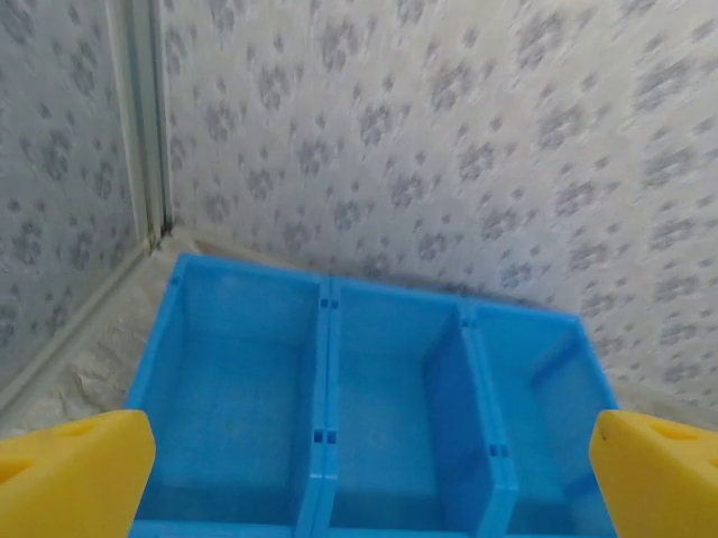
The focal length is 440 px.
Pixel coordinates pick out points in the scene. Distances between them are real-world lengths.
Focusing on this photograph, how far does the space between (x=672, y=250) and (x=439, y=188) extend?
27.5cm

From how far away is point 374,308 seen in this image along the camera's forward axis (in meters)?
0.487

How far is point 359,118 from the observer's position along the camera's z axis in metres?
0.471

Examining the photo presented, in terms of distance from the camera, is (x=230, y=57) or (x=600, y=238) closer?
(x=230, y=57)

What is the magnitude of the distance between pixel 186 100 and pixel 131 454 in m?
0.501

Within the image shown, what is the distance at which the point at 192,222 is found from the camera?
624 mm

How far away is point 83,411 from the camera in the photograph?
0.415m

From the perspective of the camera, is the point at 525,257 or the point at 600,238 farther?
the point at 525,257

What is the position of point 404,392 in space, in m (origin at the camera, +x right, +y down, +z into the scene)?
(0.047, 0.145, 0.519)

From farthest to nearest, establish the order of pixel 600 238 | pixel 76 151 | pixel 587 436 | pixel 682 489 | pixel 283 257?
1. pixel 283 257
2. pixel 600 238
3. pixel 587 436
4. pixel 76 151
5. pixel 682 489

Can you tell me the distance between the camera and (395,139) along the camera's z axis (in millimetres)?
479

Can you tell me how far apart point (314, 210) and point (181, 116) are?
0.192m

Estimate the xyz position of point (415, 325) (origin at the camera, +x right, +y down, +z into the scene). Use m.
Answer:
(0.059, 0.064, 0.509)

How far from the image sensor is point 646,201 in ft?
1.524

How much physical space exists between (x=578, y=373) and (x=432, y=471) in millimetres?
199

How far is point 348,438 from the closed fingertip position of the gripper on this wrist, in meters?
0.398

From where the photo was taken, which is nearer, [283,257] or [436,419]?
[436,419]

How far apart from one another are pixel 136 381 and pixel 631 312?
570 millimetres

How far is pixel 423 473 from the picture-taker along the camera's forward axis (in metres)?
0.458

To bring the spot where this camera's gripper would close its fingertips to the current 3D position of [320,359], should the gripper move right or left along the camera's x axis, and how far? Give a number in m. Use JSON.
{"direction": "left", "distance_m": 0.041}

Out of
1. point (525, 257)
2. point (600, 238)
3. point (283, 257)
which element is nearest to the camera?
point (600, 238)

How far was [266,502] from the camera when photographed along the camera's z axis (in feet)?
1.317

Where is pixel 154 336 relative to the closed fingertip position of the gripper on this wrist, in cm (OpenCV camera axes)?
(-17.6, 2.1, 27.0)

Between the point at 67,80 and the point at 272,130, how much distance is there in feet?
0.644

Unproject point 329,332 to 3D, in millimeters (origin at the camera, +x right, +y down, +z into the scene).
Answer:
(-33, 59, 418)

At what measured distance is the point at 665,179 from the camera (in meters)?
0.445

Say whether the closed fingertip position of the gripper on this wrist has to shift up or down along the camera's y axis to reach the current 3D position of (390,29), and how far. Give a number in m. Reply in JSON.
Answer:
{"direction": "up", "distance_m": 0.259}
